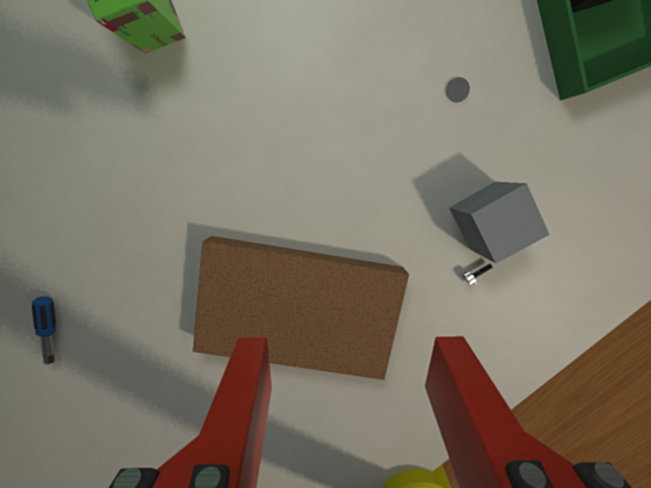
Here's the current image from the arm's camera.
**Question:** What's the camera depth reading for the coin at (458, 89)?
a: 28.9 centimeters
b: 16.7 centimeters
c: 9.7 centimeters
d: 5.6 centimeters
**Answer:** a

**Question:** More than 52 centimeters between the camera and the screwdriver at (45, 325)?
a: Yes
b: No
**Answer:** b

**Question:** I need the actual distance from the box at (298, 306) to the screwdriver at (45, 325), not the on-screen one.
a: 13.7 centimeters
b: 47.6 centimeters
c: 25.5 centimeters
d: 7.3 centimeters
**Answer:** c

